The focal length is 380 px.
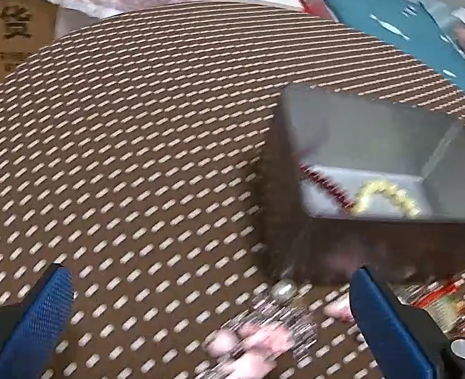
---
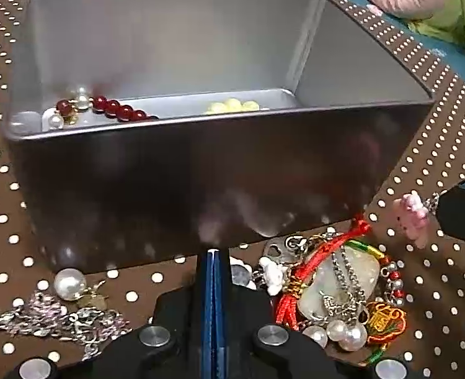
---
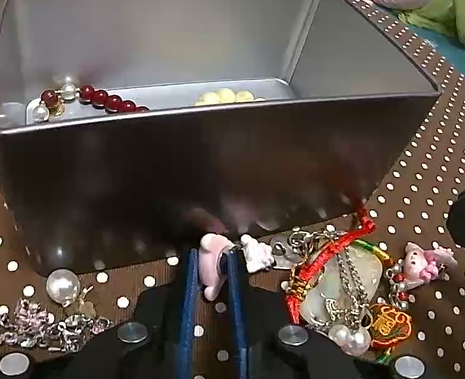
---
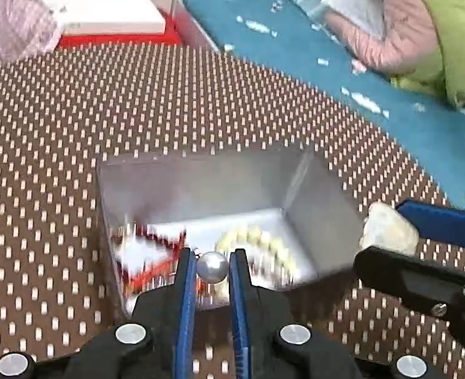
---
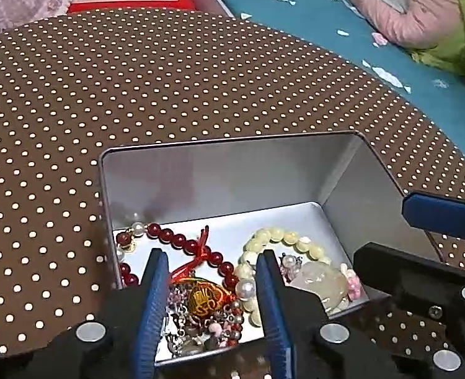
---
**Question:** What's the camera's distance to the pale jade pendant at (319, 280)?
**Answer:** 19.2 centimetres

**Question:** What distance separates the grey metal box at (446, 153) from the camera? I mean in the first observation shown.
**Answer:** 25.1 centimetres

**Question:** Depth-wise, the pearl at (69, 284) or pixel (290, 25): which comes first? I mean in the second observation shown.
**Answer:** The pearl at (69, 284)

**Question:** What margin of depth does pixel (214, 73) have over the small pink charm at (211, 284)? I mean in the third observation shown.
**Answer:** 6.8 centimetres

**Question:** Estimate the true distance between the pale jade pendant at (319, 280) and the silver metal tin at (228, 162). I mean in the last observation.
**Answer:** 7.7 centimetres

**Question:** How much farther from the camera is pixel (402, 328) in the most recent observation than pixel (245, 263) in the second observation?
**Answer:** 6.0 centimetres

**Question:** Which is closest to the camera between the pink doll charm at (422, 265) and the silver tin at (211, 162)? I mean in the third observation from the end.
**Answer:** The silver tin

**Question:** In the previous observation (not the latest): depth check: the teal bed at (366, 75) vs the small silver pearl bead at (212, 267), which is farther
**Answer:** The teal bed

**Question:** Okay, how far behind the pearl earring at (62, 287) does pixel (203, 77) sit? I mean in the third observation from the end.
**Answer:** 8.2 centimetres

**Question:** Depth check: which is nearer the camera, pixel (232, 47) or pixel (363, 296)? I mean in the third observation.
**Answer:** Pixel (363, 296)

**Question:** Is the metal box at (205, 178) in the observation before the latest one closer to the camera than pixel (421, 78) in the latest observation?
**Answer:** Yes

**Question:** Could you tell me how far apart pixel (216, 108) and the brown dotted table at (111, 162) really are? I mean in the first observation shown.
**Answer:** 9.9 centimetres

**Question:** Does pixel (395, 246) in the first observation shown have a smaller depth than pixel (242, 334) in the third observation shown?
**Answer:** No

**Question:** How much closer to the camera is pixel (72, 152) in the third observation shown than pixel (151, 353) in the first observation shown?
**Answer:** 9.2 centimetres

